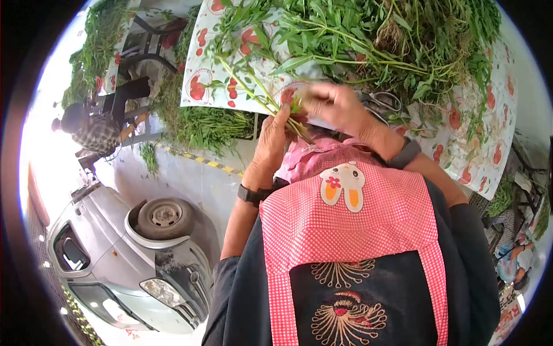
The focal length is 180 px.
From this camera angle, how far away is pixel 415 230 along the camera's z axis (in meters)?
0.151

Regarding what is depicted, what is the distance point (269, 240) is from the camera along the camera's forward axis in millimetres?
193

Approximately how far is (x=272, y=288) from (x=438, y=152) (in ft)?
1.696

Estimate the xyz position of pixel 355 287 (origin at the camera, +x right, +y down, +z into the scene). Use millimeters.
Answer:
(58, 101, 132)

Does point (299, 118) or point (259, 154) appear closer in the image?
point (259, 154)

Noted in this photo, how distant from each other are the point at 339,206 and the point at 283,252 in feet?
0.270

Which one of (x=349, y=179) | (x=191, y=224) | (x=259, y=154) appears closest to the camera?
(x=349, y=179)

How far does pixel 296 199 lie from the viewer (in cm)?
21.7

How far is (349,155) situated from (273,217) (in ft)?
0.629

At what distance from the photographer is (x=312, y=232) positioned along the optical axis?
0.168 meters

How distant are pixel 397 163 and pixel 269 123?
22.1 centimetres

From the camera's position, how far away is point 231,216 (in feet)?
1.003

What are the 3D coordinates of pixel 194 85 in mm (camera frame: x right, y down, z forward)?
(-301, -276, 429)

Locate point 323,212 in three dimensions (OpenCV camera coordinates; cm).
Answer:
(3.3, 3.9, 18.7)

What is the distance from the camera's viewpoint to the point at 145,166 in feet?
5.514

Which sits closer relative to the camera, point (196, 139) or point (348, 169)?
point (348, 169)

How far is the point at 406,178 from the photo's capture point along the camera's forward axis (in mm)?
203

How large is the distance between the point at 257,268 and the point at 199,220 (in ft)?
5.879

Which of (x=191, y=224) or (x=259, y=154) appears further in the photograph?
(x=191, y=224)

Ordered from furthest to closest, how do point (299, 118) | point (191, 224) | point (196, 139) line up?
point (191, 224) → point (196, 139) → point (299, 118)

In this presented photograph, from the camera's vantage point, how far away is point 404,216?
0.167m

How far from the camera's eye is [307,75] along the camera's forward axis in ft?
1.218

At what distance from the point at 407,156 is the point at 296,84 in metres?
0.295
